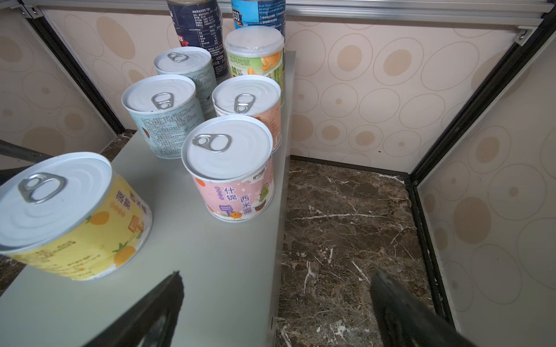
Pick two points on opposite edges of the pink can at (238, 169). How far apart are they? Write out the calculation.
Physical size ≈ 9.4 cm
Opposite edges: (210, 119), (261, 211)
Size in pixels = √((261 - 210)² + (211 - 119)²) = 105 px
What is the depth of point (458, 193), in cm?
51.3
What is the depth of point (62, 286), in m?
0.152
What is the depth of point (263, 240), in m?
0.174
